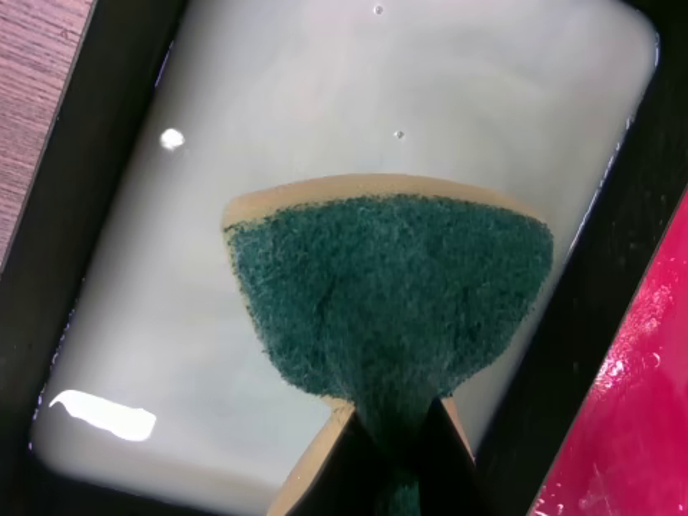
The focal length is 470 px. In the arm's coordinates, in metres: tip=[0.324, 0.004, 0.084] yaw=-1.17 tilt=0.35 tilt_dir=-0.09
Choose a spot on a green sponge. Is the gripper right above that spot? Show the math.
Green sponge: pixel (393, 273)
Spot straight below the gripper: (359, 308)
Gap right in the picture ≈ -0.001 m
Gap up in the picture ≈ 0.031 m
Picture right, in the arm's axes = (cos(yaw), sin(yaw)) = (cos(-1.17), sin(-1.17)) = (0.390, -0.921)
Picture up, in the arm's axes = (-sin(yaw), cos(yaw)) = (0.921, 0.390)
Move = gap right · picture right + gap up · picture up = -0.001 · (0.390, -0.921) + 0.031 · (0.921, 0.390) = (0.028, 0.013) m
Target = tip + move = (0.324, 0.004) + (0.028, 0.013) = (0.352, 0.017) m
Length of the move = √(0.028² + 0.013²) = 0.031 m
Lined up (within 0.02 m)? 0.031 ≥ 0.02, so no
